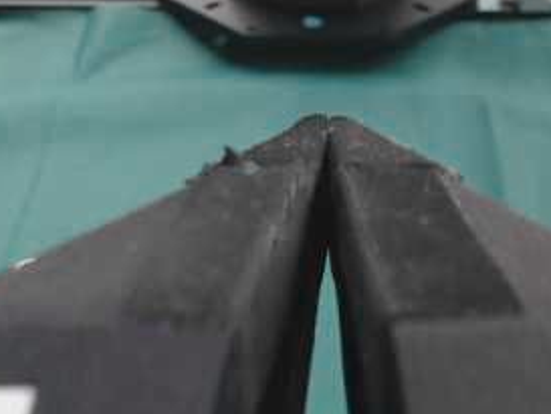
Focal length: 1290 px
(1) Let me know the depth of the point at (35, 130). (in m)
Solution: Close to 0.587 meters.
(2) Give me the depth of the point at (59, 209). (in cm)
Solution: I'd say 54.3 centimeters.
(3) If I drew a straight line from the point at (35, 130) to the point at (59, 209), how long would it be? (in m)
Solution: Somewhere around 0.059 meters.
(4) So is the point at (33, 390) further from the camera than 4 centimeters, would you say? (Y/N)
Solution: Y
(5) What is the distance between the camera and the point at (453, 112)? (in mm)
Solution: The camera is 608 millimeters from the point at (453, 112).
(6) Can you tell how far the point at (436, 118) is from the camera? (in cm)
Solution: Roughly 60.2 centimeters.
